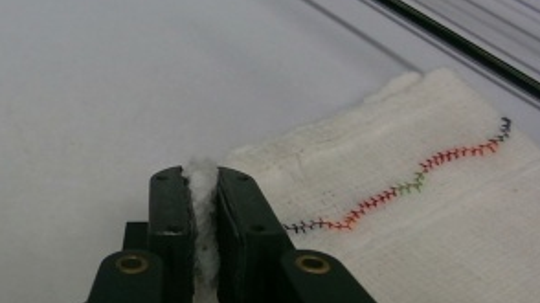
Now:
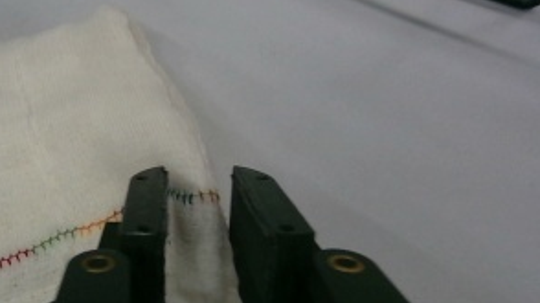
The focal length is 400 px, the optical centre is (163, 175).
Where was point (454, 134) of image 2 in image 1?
out of view
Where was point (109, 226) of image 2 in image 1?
on the gripper
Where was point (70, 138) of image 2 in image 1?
hidden
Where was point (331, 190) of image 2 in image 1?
out of view
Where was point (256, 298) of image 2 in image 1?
on the gripper
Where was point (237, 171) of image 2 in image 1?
on the gripper
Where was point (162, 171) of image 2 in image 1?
on the gripper
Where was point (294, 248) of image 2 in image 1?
on the gripper
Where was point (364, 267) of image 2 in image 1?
on the gripper
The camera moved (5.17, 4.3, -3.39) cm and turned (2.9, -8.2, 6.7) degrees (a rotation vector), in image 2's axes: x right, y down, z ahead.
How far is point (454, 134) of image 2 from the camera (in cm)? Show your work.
In image 1: out of view, so can't triangulate
Estimated depth: about 13.3 cm
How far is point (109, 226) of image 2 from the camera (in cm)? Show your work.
In image 1: it moves with the camera, so can't triangulate
Estimated depth: about 8.7 cm
